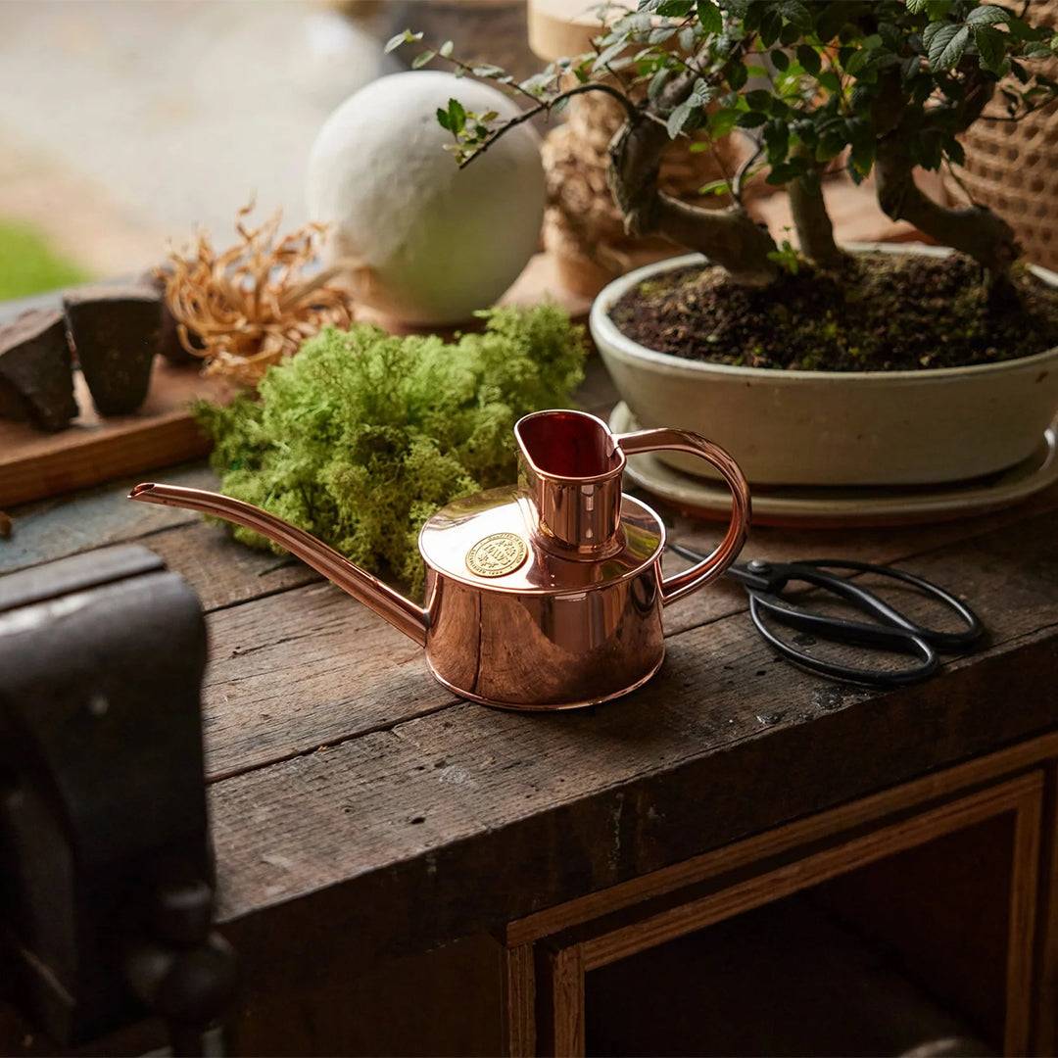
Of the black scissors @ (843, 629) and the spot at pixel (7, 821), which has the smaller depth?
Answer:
the spot at pixel (7, 821)
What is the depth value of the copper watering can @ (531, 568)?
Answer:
roughly 35.0 in
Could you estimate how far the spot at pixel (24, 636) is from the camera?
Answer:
roughly 29.2 in
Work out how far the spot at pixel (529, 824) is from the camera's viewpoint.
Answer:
roughly 33.6 in
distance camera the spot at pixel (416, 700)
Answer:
roughly 36.3 in
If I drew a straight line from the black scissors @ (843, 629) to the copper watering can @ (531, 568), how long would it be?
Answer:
roughly 6.0 in
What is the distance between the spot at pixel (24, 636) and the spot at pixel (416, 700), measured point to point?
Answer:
roughly 8.8 in
